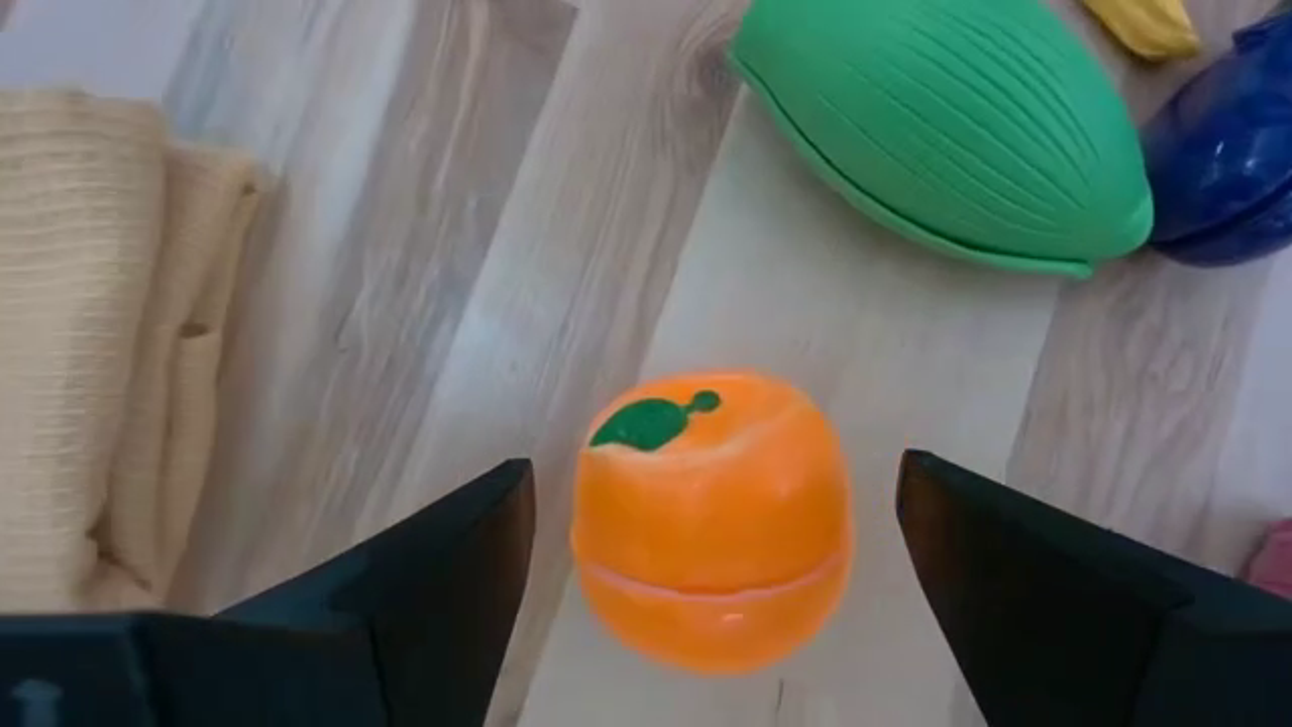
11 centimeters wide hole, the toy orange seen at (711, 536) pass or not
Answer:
yep
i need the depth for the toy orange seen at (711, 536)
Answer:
10.3 centimeters
